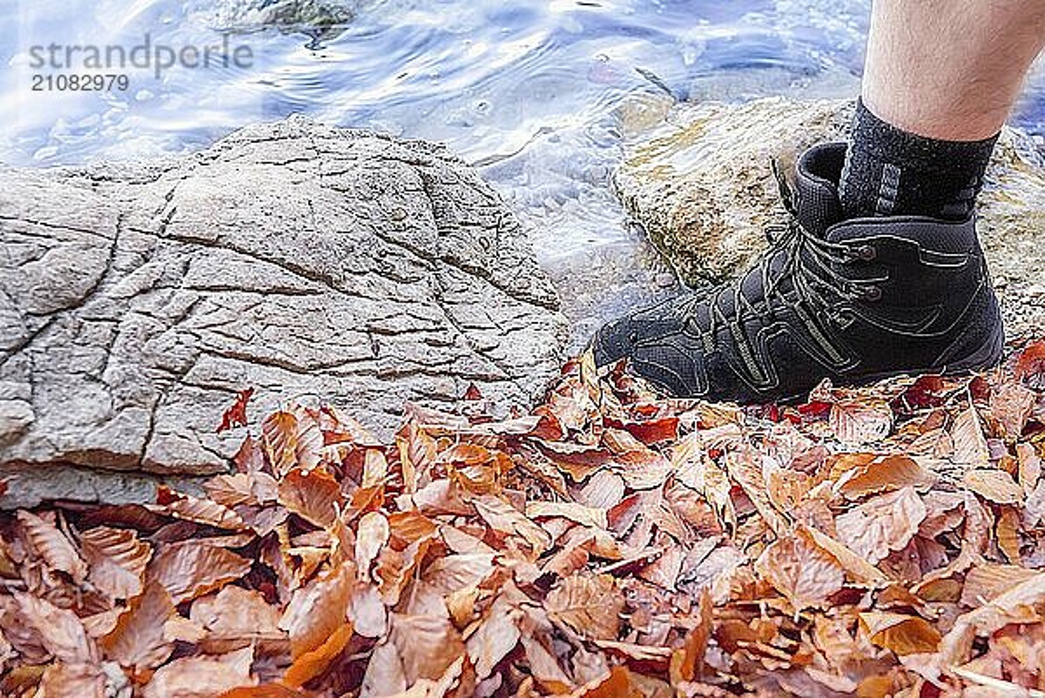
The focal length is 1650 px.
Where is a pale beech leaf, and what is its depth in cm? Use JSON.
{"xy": [800, 571], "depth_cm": 97.2}
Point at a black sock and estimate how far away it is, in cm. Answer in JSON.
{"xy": [910, 171], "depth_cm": 117.7}
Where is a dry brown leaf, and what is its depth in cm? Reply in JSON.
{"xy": [883, 477], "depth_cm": 105.1}
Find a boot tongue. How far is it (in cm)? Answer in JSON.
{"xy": [819, 187], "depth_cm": 123.2}
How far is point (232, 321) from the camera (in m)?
1.177
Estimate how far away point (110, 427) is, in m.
1.077
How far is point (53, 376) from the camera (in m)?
1.088
